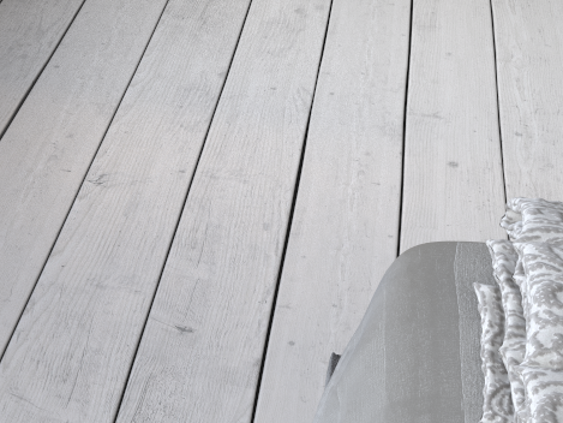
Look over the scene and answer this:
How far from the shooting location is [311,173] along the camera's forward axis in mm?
1822

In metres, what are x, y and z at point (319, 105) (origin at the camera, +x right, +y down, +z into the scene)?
(0.07, -0.20, 1.99)

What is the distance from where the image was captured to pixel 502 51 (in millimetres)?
2207

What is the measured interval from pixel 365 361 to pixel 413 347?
0.04m

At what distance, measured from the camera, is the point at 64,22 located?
216 cm

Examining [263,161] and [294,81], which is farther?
[294,81]

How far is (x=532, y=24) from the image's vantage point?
2306 millimetres

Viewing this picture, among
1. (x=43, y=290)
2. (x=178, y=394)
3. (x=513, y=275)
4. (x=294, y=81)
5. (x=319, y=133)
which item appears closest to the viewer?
(x=513, y=275)

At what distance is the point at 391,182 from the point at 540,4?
0.80 meters

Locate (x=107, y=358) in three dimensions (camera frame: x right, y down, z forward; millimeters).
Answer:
(-237, 200, 1450)

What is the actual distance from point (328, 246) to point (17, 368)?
1.71 feet

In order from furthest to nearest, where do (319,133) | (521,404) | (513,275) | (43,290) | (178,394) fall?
(319,133)
(43,290)
(178,394)
(513,275)
(521,404)

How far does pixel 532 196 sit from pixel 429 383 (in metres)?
1.12

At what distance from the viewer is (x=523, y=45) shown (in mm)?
2232

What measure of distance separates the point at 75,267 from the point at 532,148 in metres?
0.86

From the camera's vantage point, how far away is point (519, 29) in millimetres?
2286

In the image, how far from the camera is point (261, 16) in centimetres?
225

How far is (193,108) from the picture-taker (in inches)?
76.6

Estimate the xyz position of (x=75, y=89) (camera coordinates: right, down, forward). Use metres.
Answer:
(-0.39, -0.23, 1.97)

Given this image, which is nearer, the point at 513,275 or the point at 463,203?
the point at 513,275

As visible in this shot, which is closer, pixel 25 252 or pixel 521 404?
pixel 521 404

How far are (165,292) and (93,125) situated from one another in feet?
1.47

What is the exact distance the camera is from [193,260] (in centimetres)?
162
